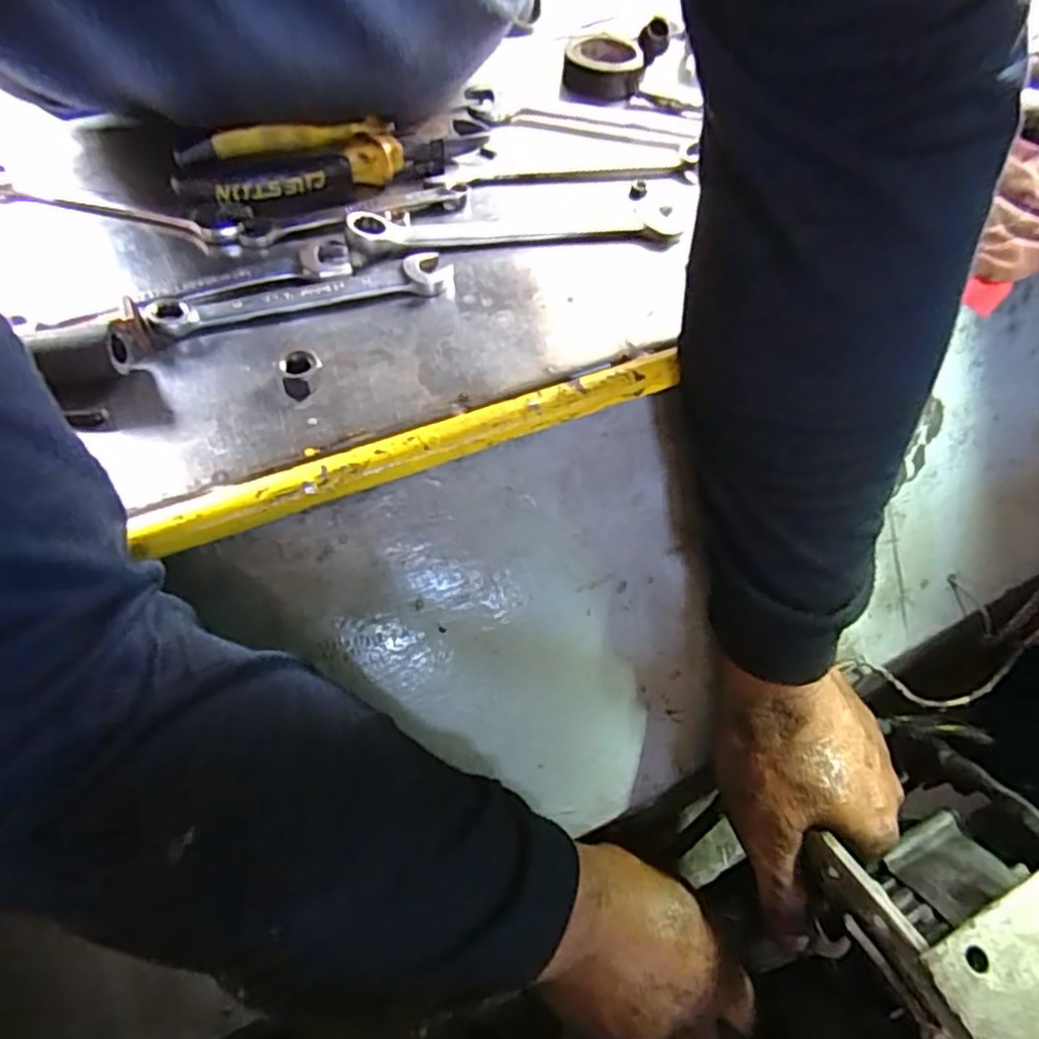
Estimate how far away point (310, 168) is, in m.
0.34
